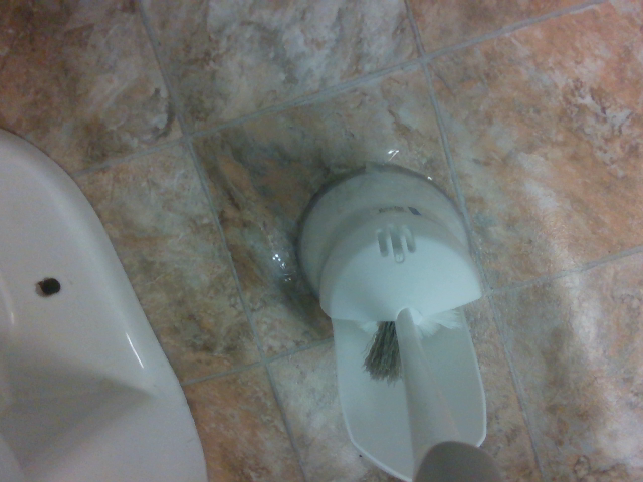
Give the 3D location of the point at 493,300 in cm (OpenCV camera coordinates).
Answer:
(14.1, 5.4, 50.4)

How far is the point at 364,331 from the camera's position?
0.40 meters

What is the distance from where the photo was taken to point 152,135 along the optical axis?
1.599 ft

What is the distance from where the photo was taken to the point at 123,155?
490 millimetres

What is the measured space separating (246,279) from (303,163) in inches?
4.26

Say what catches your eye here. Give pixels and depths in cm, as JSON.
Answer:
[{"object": "white holder", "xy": [387, 251], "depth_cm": 33.2}, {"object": "tile floor", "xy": [563, 121], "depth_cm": 47.4}]

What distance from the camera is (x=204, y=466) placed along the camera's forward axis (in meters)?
0.53

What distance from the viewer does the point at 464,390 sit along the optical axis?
0.39 metres

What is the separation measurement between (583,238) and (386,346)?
208 millimetres

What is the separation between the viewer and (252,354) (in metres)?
0.52

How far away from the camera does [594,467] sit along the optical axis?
52.6 centimetres

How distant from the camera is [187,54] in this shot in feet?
1.56

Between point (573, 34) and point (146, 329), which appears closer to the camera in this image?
point (573, 34)

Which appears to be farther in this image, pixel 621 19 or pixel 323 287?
pixel 621 19

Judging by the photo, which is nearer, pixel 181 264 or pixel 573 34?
pixel 573 34

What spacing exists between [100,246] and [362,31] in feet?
0.88

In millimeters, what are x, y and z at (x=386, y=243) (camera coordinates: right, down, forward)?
(35, 4, 336)

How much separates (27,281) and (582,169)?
44.8cm
